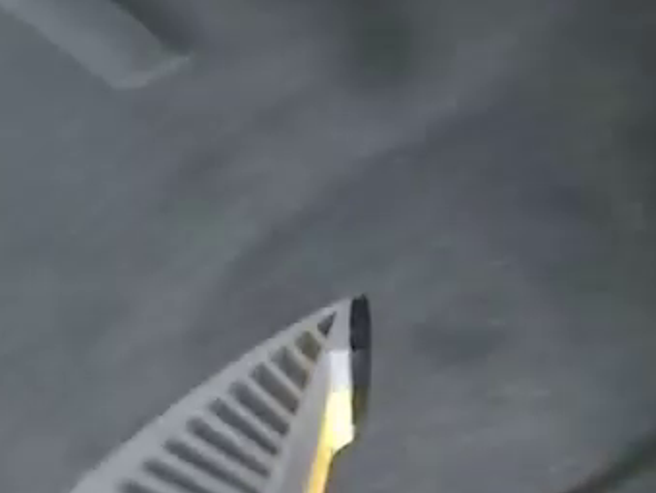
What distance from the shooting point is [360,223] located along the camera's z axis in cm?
16.1

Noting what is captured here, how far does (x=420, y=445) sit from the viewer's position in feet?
0.622

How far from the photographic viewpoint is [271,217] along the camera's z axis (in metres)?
0.161

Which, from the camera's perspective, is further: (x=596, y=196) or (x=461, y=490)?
(x=461, y=490)

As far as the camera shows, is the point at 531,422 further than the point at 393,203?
Yes

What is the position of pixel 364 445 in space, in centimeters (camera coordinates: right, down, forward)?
(0.8, 4.2, 19.0)

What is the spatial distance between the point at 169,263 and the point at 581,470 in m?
0.099

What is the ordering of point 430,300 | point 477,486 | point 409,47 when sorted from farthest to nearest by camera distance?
point 477,486 > point 430,300 > point 409,47

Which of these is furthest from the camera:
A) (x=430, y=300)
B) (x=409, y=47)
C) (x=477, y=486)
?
(x=477, y=486)

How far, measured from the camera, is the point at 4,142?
15.5cm

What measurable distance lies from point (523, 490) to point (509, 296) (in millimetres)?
52

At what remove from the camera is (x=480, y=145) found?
0.496 feet

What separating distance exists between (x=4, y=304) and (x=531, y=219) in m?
0.100

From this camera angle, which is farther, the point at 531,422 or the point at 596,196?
the point at 531,422

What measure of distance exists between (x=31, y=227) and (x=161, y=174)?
1.04 inches

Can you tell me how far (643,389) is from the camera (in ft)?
0.588

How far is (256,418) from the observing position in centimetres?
10.8

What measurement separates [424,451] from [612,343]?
4.7cm

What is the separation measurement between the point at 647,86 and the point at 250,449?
90 millimetres

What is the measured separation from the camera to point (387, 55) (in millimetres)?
143

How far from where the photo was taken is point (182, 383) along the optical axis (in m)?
0.183

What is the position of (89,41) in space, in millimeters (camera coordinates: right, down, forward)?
(-38, -33, 145)

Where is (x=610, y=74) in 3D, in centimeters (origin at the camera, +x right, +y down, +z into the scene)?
(4.7, -2.9, 14.3)
